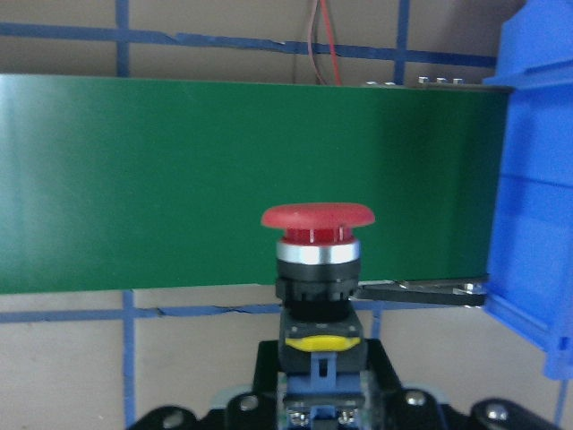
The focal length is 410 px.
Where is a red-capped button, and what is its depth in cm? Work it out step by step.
Pixel: (309, 223)
Edges: (262, 223), (371, 223)
Apparent span = 371 − 262 = 109 px
Actual span ≈ 4.0 cm
Depth = focal length × actual span ÷ apparent span = 410 × 4.0 ÷ 109 = 15.0 cm
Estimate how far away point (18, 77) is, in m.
0.257
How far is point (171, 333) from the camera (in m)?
0.380
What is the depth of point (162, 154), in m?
0.280
